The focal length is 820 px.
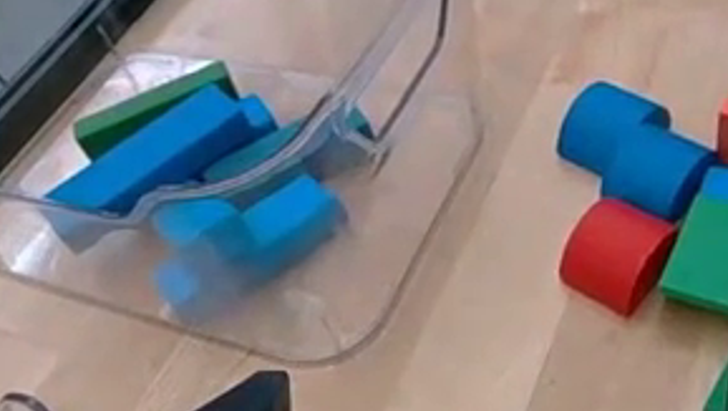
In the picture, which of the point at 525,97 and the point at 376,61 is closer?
the point at 376,61

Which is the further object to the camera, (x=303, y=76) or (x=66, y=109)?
(x=66, y=109)

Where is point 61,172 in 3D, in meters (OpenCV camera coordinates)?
(-0.145, -0.015, 0.411)

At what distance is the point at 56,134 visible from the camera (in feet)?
1.432

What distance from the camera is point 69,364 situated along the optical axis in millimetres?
324

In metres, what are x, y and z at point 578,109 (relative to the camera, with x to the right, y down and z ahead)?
(0.085, -0.037, 0.321)

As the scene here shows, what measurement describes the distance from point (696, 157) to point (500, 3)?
16.1cm

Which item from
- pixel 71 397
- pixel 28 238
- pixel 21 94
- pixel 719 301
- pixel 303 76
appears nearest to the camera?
pixel 719 301

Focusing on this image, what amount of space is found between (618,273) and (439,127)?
12.1 centimetres

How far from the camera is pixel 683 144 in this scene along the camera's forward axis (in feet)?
0.950

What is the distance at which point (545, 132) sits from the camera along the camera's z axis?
0.343 meters

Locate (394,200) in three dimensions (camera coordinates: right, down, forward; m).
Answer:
(0.013, -0.002, 0.339)

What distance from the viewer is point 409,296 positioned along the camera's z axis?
0.997 feet

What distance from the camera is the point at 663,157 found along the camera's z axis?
28.9 centimetres

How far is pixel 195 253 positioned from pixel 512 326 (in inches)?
4.67

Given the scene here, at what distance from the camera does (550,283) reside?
0.291m

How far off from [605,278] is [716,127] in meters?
0.095

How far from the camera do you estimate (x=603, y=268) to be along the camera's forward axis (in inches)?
10.70

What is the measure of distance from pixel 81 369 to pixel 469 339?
6.00 inches

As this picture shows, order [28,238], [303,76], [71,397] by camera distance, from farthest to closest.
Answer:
[303,76] → [28,238] → [71,397]

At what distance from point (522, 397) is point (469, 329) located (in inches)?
1.34

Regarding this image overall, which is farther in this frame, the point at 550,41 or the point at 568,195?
the point at 550,41

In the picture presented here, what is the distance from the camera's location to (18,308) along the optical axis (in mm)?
354
